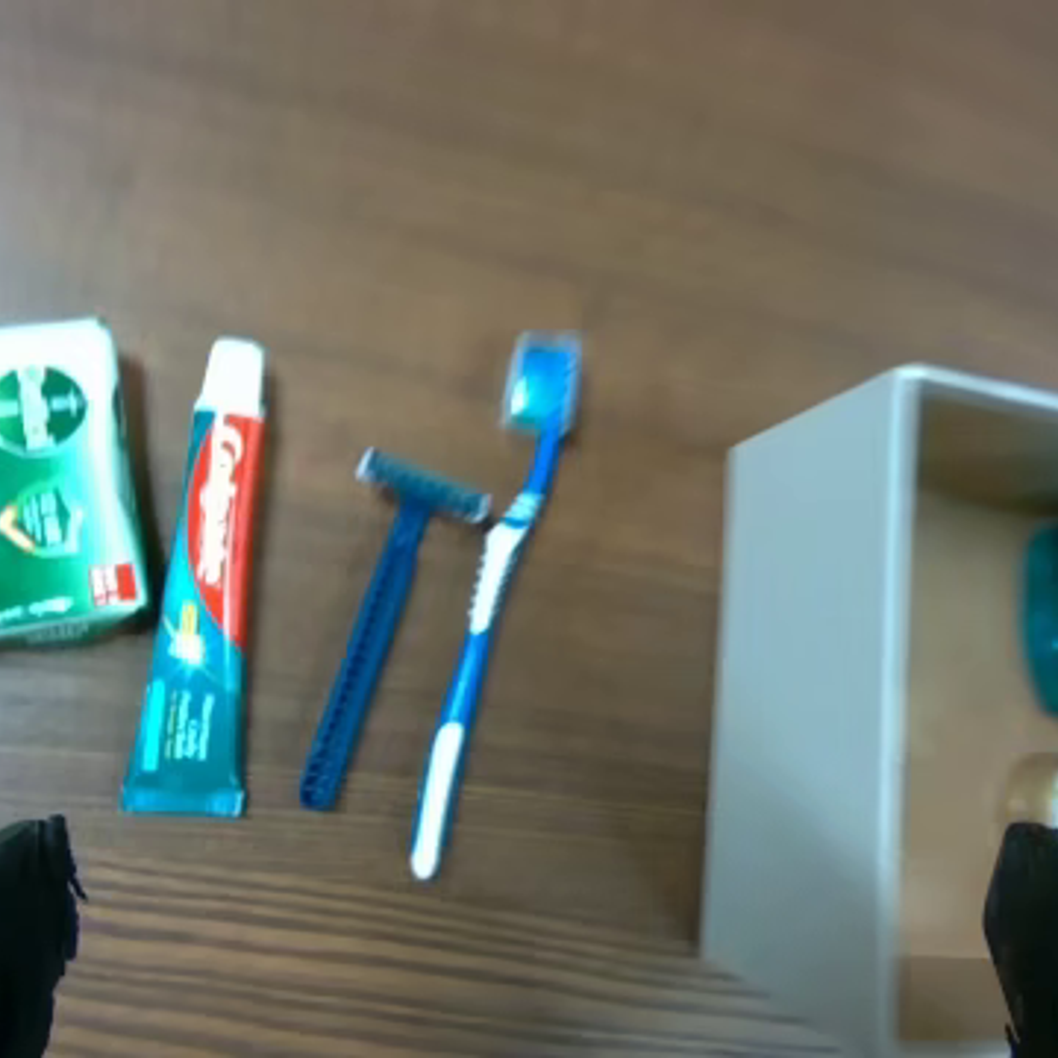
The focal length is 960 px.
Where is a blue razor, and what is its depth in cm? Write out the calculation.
Position in the image: (427, 495)
Edges: (300, 794), (429, 475)
Span in pixels = √((429 - 300)² + (794 - 475)²) = 344 px
True span ≈ 10.8 cm
Depth = focal length · true span / span in pixels = 960 · 10.8 / 344 = 30.1 cm
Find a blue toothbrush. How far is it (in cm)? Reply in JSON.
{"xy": [545, 368], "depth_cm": 33.7}
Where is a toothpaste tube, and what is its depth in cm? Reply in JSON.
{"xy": [186, 759], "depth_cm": 28.4}
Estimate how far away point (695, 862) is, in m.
0.334
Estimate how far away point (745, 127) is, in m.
0.391
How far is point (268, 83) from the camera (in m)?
0.335
